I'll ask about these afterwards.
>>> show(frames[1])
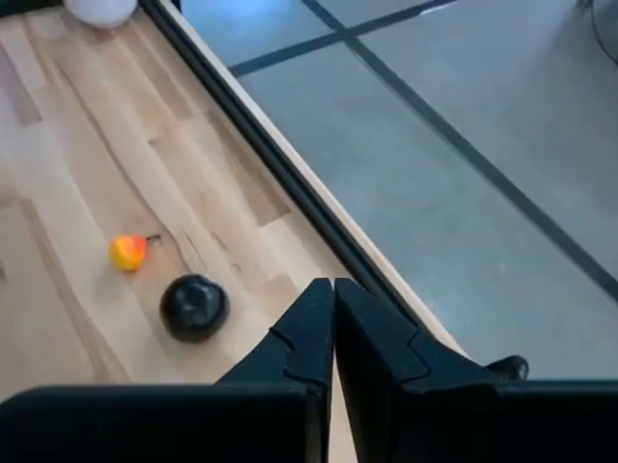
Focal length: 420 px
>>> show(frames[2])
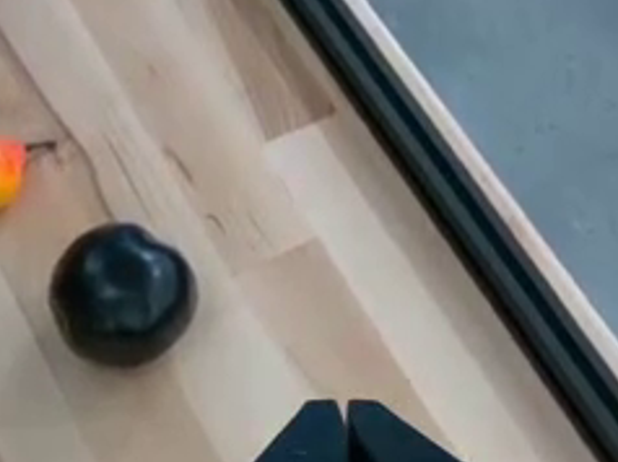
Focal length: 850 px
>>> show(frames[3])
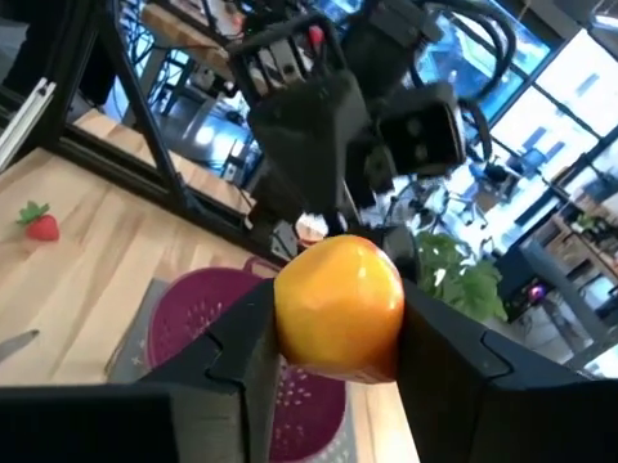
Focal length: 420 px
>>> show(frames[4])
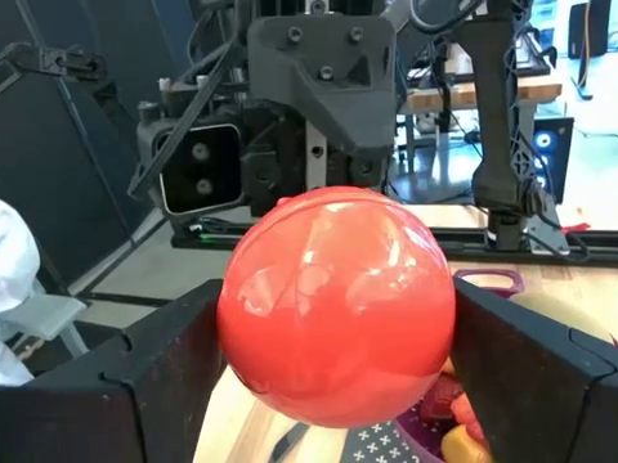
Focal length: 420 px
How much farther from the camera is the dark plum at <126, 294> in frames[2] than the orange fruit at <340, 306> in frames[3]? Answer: 23.7 cm
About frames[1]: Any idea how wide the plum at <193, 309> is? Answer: 5.4 cm
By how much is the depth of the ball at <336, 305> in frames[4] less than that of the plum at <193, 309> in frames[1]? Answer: 25.8 cm
